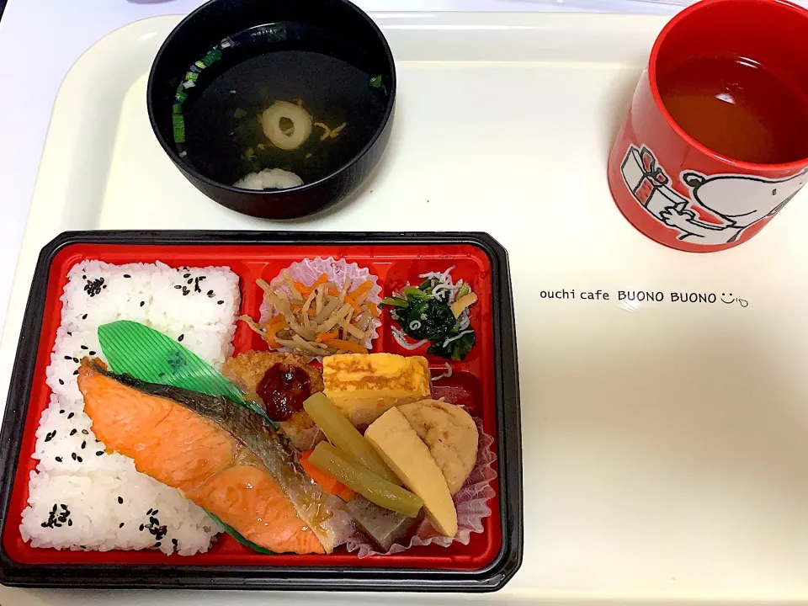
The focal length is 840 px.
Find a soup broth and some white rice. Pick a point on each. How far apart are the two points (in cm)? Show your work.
Soup broth: at (277, 107), depth: about 40.3 cm
White rice: at (71, 438), depth: about 37.2 cm
Gap in the image plane: about 17.7 cm
Depth gap = 40.3 - 37.2 = 3.1 cm
Straight-line distance = sqrt(gap in the image plane^2 + depth gap^2) = sqrt(17.7^2 + 3.1^2) = 18.0 cm
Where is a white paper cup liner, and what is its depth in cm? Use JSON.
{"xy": [462, 503], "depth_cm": 35.1}
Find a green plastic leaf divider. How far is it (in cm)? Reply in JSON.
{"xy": [169, 370], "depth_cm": 38.3}
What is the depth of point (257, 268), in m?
0.40
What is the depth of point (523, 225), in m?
0.41
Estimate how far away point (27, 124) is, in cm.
43.9
